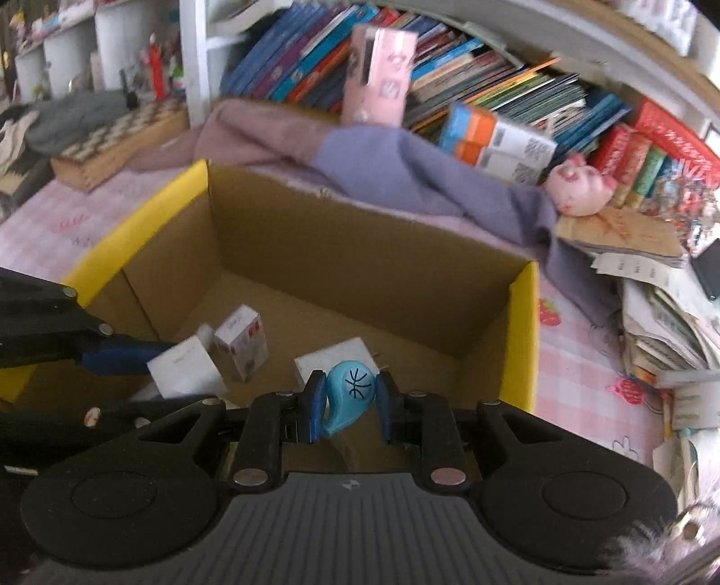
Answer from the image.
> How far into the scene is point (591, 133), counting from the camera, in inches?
Point (591, 133) sits about 13.5 inches away.
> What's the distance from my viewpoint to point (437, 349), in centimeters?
I'd say 26.9 centimeters.
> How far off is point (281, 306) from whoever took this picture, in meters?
That's 0.288 meters.
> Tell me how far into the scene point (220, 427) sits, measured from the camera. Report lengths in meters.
Estimated at 0.081 meters.
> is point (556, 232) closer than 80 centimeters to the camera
yes
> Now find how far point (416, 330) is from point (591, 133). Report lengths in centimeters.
It comes to 39.9 centimeters.
